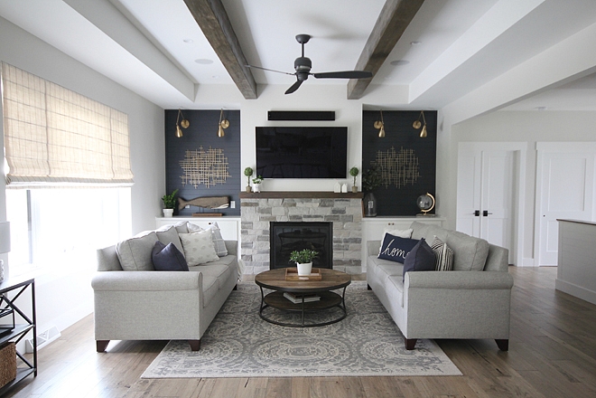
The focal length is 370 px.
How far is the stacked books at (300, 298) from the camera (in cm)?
376.8
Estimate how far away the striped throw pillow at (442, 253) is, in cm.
327.9
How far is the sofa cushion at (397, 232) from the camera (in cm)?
458.2
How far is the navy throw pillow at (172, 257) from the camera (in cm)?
322.9
